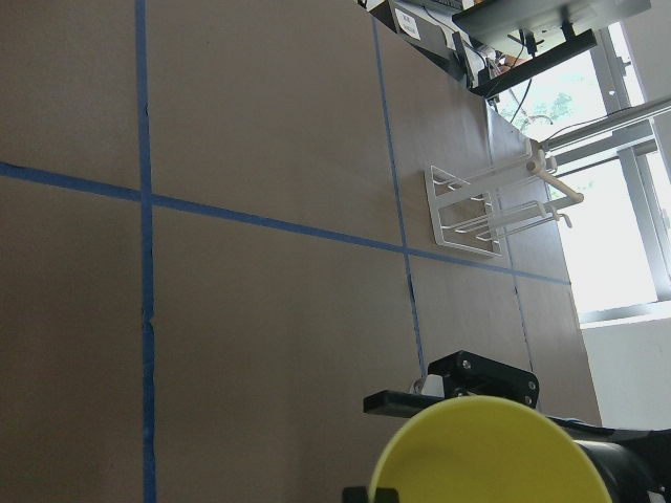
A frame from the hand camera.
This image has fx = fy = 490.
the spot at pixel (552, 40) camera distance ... 1184 mm
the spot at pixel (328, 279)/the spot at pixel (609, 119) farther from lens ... the spot at pixel (609, 119)
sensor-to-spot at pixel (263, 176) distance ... 517 mm
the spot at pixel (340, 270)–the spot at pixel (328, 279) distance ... 26 mm
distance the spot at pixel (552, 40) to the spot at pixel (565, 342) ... 730 mm
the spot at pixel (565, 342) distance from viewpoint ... 1149 mm
